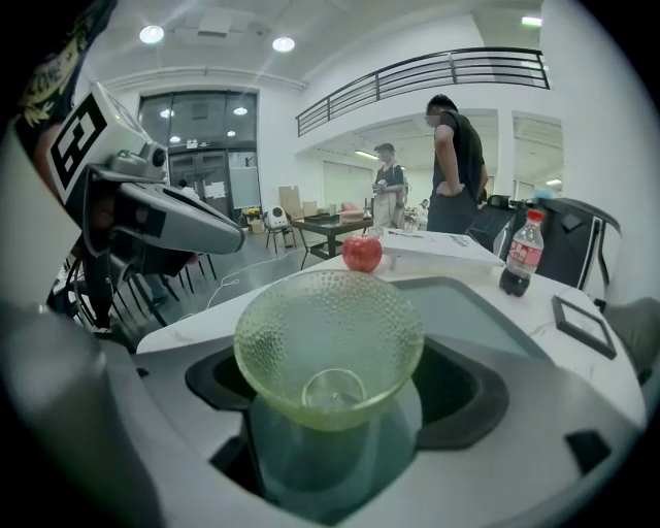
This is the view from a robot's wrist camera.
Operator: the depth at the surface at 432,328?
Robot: 0.5 ft.
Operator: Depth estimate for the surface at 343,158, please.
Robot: 19.4 ft.
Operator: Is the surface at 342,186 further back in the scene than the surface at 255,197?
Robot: Yes.
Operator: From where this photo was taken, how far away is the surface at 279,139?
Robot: 13.7 ft.
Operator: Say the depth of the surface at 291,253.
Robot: 8.8 ft.
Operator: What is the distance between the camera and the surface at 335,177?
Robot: 20.1 ft.
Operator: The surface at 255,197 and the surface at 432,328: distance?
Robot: 19.0 ft.
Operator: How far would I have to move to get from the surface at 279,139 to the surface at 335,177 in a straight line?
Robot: 8.9 ft.
